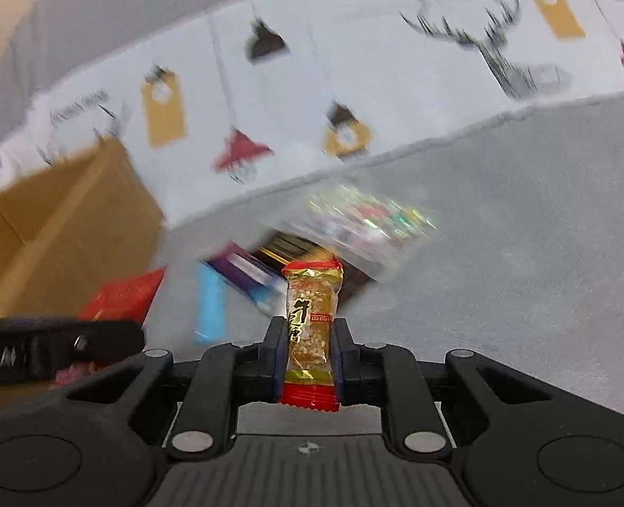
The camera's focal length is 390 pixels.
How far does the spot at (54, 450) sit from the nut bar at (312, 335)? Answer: about 9.6 cm
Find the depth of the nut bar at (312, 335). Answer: about 13.4 cm
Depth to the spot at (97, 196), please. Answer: about 33.9 cm
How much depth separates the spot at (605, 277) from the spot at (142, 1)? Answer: about 27.4 cm
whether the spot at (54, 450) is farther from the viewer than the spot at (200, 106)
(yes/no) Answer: no
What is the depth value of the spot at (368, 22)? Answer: about 47.5 cm
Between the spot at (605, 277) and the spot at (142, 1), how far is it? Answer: about 71.0 cm
